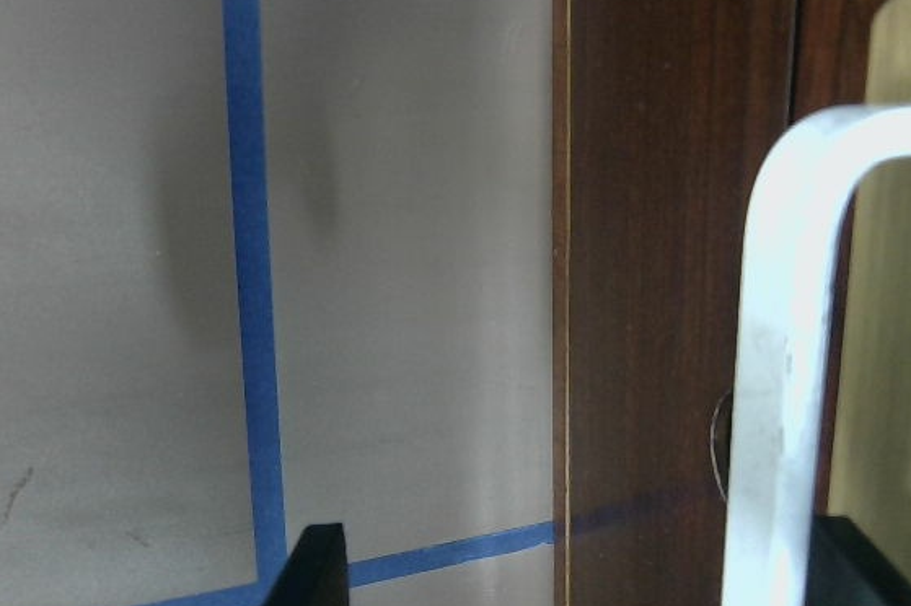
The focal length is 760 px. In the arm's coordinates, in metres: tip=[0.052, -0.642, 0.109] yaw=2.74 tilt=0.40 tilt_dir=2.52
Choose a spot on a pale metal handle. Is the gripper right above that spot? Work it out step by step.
Pale metal handle: at (786, 362)
Going straight down, the gripper lands at: (423, 371)
Error right in the picture ≈ 0.014 m
Error up in the picture ≈ 0.051 m
Picture right, in the arm's axes = (cos(yaw), sin(yaw)) = (cos(2.74), sin(2.74)) = (-0.920, 0.391)
Picture up, in the arm's axes = (-sin(yaw), cos(yaw)) = (-0.391, -0.920)
Move = error right × picture right + error up × picture up = 0.014 × (-0.920, 0.391) + 0.051 × (-0.391, -0.920) = (-0.033, -0.041) m
Goal = tip + move = (0.052, -0.642) + (-0.033, -0.041) = (0.019, -0.683) m
Distance to move = √((-0.033)² + (-0.041)²) = 0.053 m
Lined up (within 0.02 m)? 0.053 ≥ 0.02, so no
